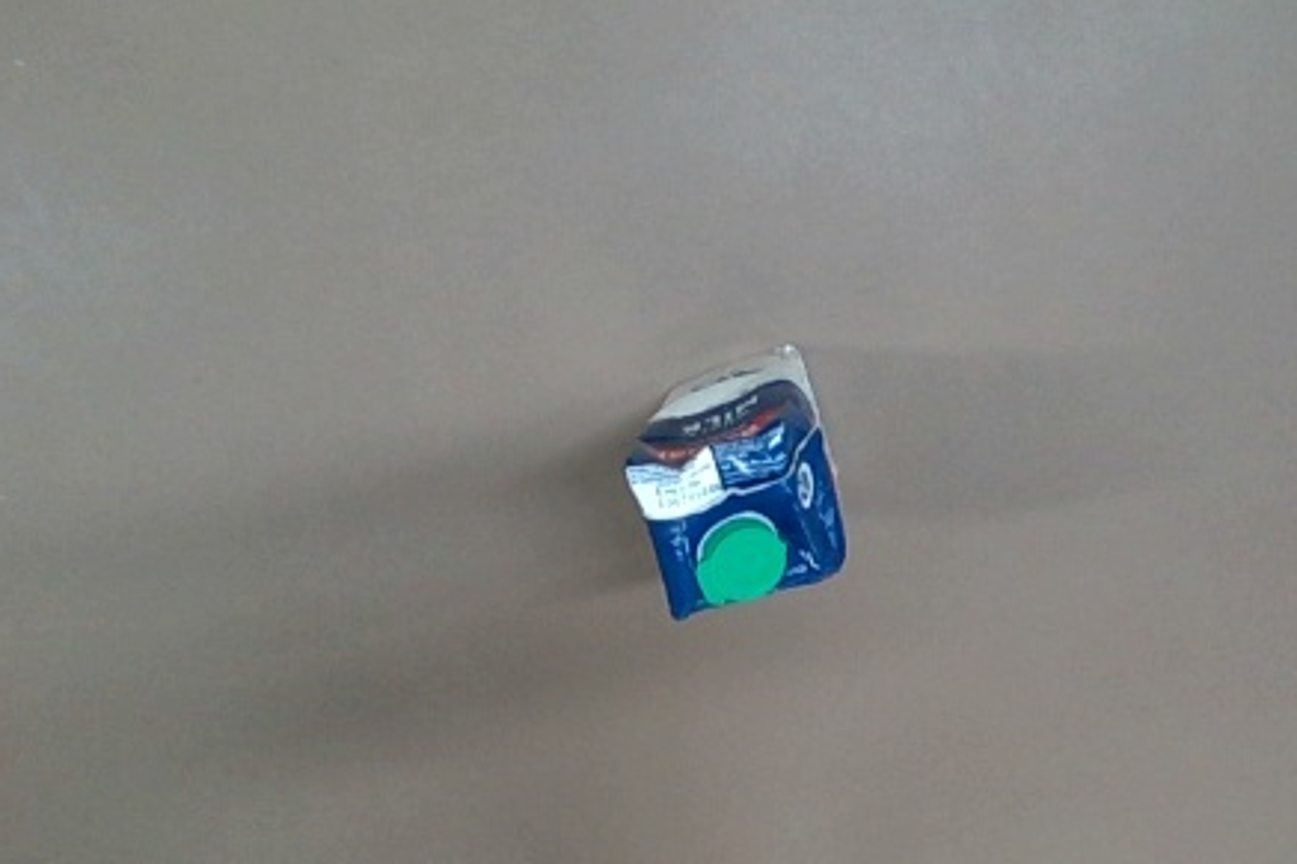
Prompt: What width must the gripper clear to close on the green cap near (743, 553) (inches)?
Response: Roughly 1.4 inches.

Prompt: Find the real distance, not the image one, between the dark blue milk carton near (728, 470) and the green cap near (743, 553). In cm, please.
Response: My estimate is 3.2 centimetres.

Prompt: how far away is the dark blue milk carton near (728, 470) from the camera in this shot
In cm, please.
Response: That's 42.5 centimetres.

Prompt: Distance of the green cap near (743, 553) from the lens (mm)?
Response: The green cap near (743, 553) sits about 429 millimetres away.

